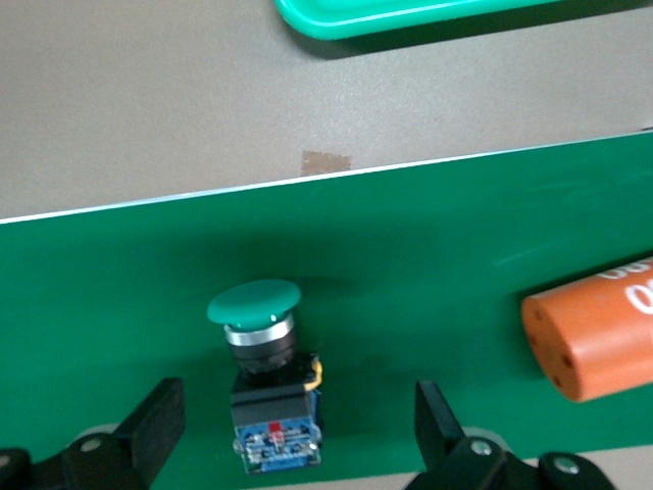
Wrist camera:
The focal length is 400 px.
The gripper is lined up with the green-capped button seen at 267,383 once it moves 0.014m to the left and 0.005m up.
